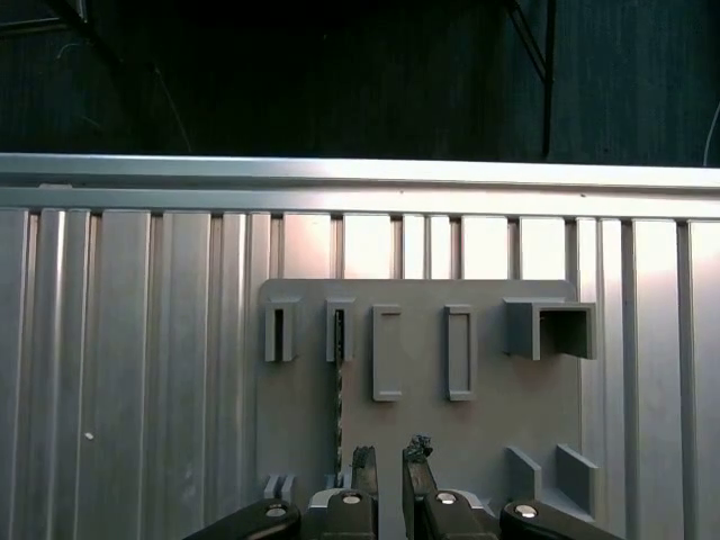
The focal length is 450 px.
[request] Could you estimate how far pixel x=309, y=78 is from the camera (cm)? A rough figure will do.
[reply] 116 centimeters
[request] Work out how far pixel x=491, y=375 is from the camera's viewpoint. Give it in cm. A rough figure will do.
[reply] 29 centimeters
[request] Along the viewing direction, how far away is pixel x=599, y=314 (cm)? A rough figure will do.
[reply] 30 centimeters
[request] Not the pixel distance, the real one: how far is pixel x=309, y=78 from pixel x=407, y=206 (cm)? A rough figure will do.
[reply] 99 centimeters
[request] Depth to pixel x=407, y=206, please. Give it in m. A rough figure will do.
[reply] 0.30 meters
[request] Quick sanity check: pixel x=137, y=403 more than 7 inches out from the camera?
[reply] yes
